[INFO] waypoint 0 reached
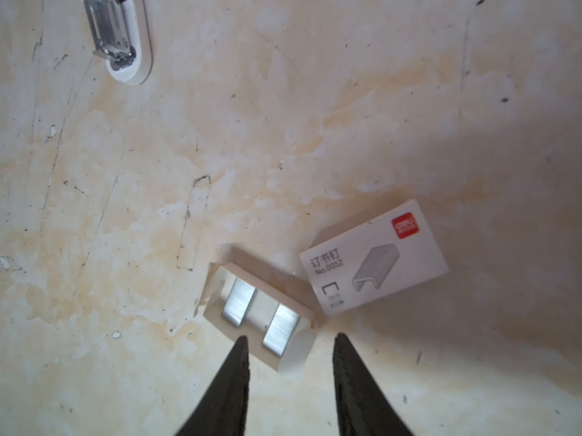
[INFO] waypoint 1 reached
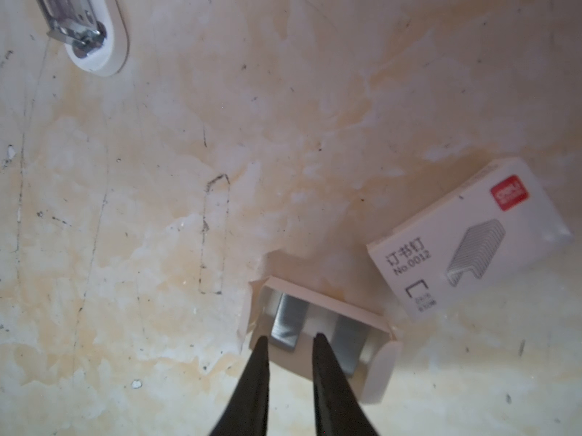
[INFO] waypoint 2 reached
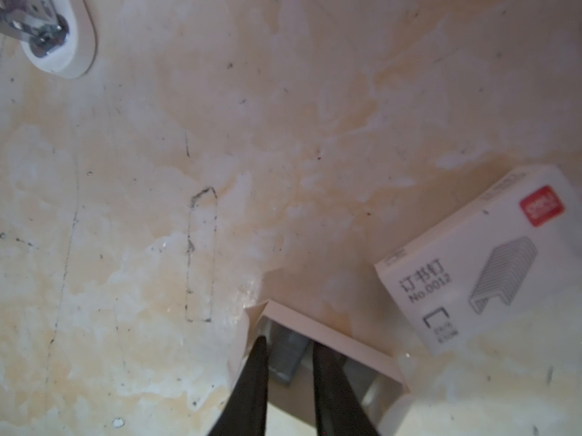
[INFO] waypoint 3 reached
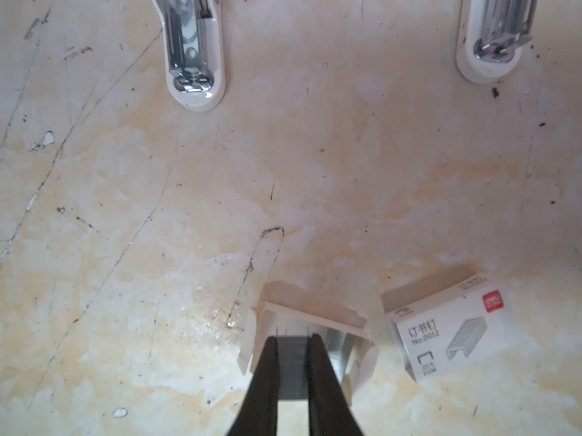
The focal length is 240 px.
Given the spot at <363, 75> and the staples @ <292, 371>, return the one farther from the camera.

the spot at <363, 75>

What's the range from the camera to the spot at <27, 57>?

I'd say 12.5 centimetres.

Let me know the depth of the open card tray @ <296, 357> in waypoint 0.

It's about 11.8 centimetres away.

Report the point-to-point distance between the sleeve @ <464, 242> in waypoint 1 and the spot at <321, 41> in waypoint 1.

About 8.7 centimetres, straight-line.

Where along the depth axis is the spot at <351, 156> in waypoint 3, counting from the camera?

12.8 centimetres, roughly.

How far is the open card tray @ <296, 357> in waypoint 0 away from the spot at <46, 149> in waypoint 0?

Estimated: 21.9 centimetres.

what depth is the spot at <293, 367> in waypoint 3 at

Somewhere near 7.7 centimetres.

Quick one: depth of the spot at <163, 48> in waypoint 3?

Maybe 12.5 centimetres.

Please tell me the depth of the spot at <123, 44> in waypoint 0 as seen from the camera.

It's about 13.2 centimetres away.

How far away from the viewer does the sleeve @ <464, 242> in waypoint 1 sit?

Roughly 8.2 centimetres from the viewpoint.

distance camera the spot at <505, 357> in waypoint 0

Looks like 10.8 centimetres.

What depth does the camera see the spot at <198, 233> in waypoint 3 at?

I'd say 12.9 centimetres.

